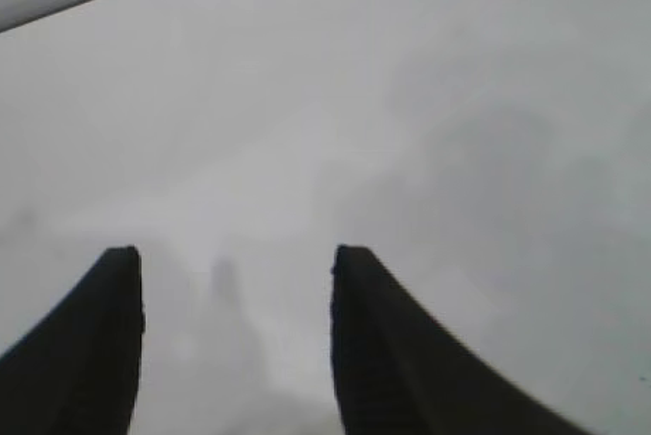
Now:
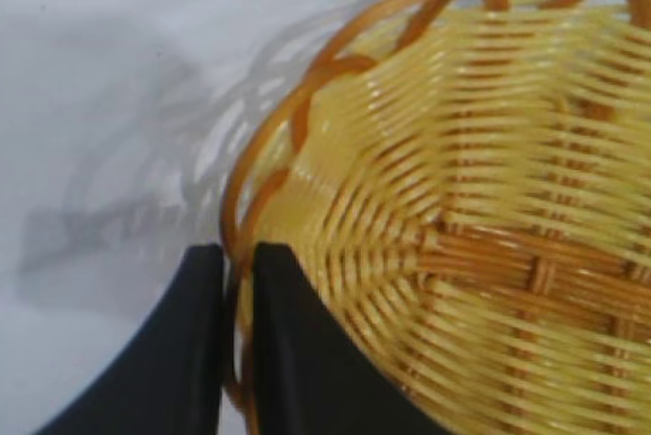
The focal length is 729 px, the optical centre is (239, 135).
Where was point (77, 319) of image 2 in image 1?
out of view
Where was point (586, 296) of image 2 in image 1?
out of view
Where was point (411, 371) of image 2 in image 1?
out of view
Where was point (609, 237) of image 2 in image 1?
out of view
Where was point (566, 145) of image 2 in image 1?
out of view
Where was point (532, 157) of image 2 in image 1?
out of view
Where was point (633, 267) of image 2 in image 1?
out of view
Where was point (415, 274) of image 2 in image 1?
out of view
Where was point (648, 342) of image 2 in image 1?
out of view
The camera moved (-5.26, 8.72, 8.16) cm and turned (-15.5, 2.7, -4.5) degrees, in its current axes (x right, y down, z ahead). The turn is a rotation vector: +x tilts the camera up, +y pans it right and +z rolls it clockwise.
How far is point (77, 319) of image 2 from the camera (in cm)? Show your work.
In image 1: out of view, so can't triangulate
Estimated depth: about 16.5 cm
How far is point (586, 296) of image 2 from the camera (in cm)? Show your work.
In image 1: out of view, so can't triangulate
Estimated depth: about 16.1 cm
